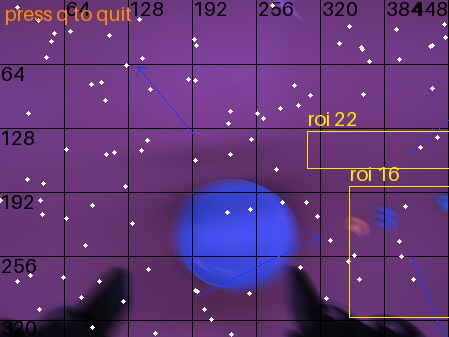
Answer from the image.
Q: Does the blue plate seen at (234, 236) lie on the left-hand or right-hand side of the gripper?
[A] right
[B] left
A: [A] right
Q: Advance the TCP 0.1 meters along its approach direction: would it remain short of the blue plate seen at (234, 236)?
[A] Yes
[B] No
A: [A] Yes
